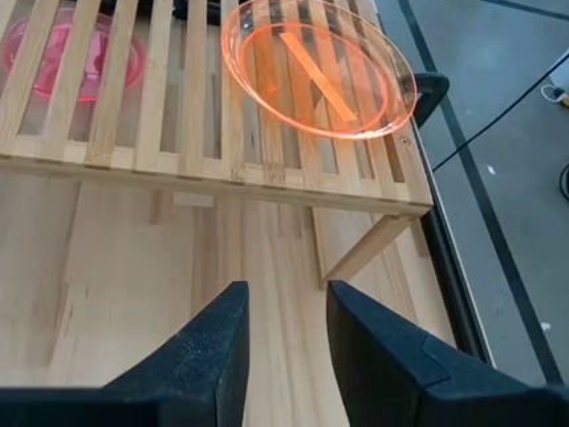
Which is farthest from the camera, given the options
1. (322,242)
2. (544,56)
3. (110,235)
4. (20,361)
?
(544,56)

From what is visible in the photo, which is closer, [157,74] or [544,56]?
[157,74]

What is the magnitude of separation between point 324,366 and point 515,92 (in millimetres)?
2464

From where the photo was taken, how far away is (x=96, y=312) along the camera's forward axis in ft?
1.167

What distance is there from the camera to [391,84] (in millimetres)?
344

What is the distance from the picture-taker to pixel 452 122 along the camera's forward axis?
82.44 inches

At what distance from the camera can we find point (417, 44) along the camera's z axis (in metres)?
2.372

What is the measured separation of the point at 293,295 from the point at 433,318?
0.514 feet

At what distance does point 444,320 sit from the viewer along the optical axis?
470 millimetres

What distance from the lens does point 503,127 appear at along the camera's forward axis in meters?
2.190

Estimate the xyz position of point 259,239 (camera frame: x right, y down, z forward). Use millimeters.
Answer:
(-27, 27, 449)

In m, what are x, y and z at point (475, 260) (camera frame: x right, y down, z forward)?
(0.709, 0.177, 1.657)

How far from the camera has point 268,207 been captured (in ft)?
1.557

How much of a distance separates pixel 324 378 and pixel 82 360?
8.24 inches

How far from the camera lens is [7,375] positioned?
0.309m

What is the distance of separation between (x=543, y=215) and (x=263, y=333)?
189.7cm

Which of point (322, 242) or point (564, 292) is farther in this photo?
point (564, 292)

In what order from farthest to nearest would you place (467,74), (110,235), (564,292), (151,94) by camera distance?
(467,74) → (564,292) → (110,235) → (151,94)

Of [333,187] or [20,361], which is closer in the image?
[333,187]

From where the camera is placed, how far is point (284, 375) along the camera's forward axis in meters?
0.379

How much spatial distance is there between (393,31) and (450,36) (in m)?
0.385

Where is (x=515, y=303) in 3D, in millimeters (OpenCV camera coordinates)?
(826, 323, 1599)

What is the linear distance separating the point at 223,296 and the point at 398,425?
4.4 cm
